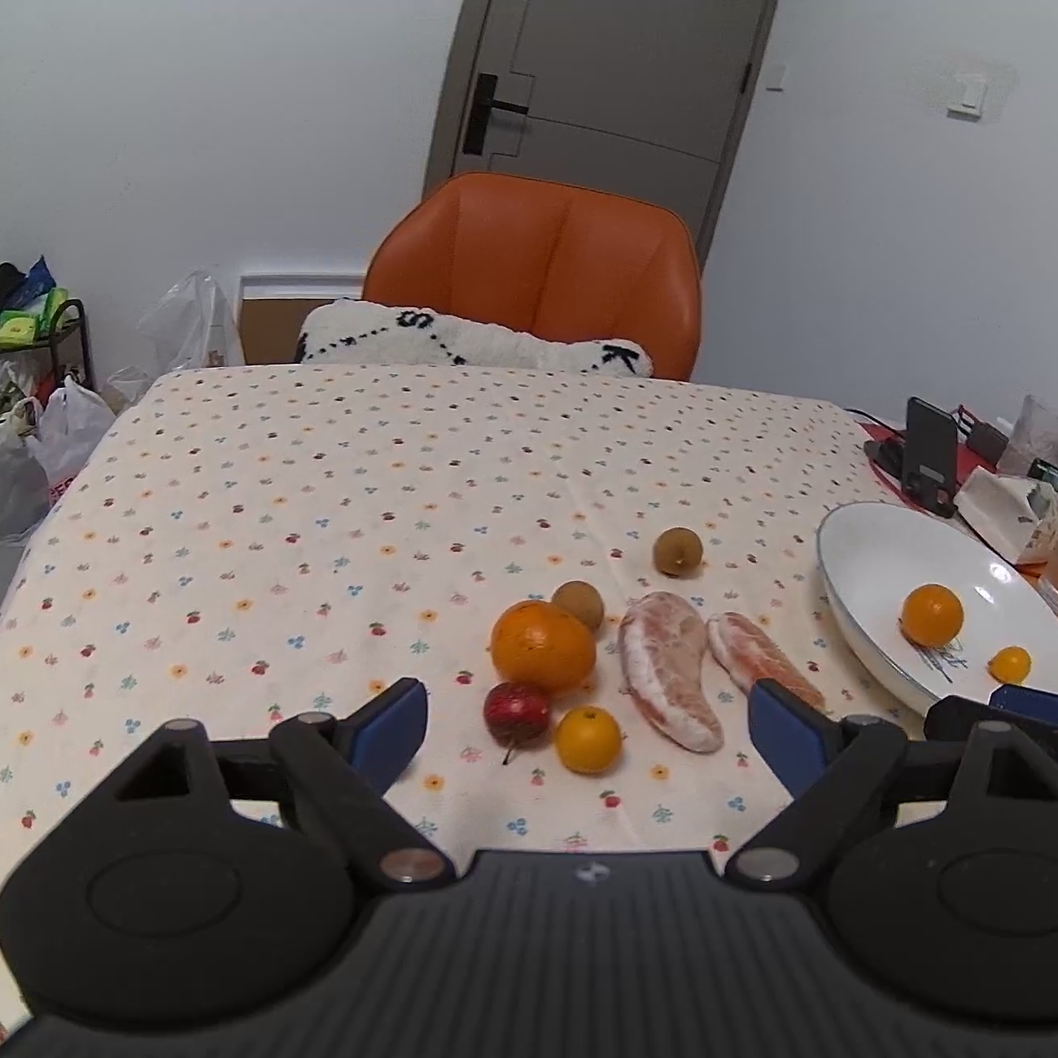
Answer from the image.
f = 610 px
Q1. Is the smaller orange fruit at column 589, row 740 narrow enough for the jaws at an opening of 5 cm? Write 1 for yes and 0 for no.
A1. 1

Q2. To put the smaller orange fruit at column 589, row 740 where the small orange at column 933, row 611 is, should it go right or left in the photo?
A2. right

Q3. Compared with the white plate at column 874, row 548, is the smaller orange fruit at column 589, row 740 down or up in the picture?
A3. down

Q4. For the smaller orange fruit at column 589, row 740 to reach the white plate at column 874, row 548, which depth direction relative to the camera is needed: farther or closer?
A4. farther

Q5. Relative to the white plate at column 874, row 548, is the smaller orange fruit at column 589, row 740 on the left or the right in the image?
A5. left

